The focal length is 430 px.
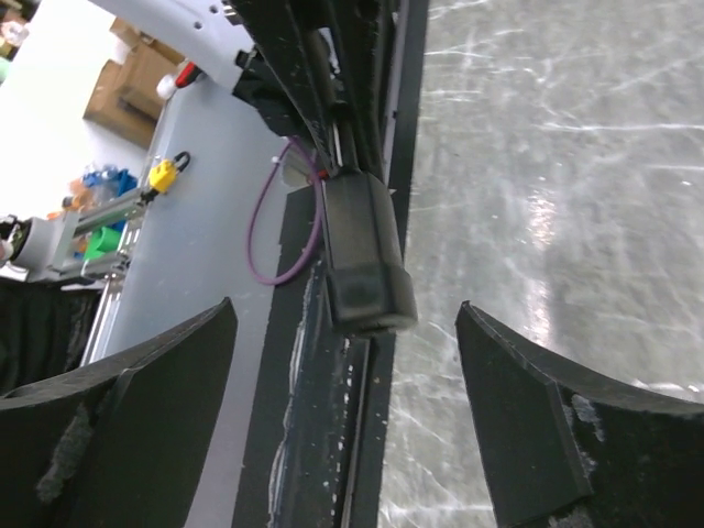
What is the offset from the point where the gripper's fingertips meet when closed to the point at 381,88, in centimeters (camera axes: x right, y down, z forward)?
(1.4, -8.7, 2.1)

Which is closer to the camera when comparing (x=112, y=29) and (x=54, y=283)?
(x=54, y=283)

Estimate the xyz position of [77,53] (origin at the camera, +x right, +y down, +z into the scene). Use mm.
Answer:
(-1425, -1051, 2157)

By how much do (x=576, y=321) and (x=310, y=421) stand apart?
0.232 meters

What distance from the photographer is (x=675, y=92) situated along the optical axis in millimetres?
288

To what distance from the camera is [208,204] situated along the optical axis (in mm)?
624

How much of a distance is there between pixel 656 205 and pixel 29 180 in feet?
7.815

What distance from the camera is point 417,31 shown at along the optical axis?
47.8 centimetres

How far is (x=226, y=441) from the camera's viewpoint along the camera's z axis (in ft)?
1.420

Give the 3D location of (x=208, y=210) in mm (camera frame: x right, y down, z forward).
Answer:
(-217, -73, 618)

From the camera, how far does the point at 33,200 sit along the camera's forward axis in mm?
1927

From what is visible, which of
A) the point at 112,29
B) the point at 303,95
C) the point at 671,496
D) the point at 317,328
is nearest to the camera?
the point at 671,496

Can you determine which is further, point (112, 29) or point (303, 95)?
point (112, 29)

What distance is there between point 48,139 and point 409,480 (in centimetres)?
238.2

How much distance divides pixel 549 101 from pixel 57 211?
2.263 m

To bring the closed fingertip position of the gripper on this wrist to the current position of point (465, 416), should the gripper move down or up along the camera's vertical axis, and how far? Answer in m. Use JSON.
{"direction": "down", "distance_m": 0.090}

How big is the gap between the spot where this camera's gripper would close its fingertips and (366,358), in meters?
0.234

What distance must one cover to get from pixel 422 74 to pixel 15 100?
227.5 centimetres

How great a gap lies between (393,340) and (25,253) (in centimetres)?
85.7

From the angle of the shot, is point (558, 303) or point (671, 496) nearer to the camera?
point (671, 496)

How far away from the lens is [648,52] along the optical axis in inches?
12.17

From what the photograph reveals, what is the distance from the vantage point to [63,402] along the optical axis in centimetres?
6.8

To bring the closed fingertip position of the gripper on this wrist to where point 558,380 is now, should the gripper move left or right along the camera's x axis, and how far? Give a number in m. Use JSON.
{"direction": "right", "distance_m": 0.043}

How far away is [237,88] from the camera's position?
0.377 metres

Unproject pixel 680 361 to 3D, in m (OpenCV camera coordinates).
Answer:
(0.179, 0.056, 0.239)

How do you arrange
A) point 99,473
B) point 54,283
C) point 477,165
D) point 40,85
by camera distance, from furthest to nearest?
point 40,85, point 54,283, point 477,165, point 99,473

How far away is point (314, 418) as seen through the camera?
0.377 meters
